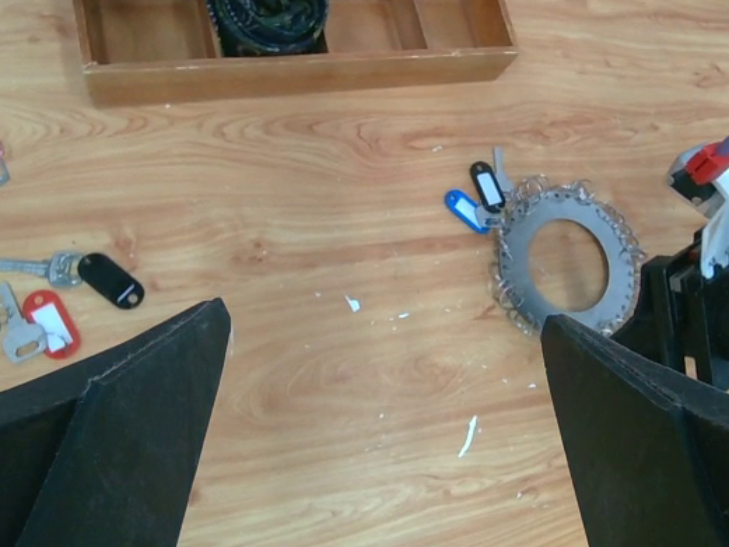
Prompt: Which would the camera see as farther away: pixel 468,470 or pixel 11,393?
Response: pixel 468,470

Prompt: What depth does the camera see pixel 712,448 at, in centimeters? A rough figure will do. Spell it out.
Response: seven centimetres

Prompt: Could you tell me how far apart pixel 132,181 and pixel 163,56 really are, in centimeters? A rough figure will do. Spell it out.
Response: ten centimetres

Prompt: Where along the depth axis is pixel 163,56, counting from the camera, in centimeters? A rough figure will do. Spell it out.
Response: forty-two centimetres

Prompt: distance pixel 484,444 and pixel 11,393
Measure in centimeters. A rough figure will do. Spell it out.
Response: thirty-nine centimetres

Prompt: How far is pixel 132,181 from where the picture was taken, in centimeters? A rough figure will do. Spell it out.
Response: forty centimetres

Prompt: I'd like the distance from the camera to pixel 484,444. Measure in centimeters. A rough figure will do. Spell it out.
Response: forty-three centimetres

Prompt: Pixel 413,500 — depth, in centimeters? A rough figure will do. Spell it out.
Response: forty-one centimetres

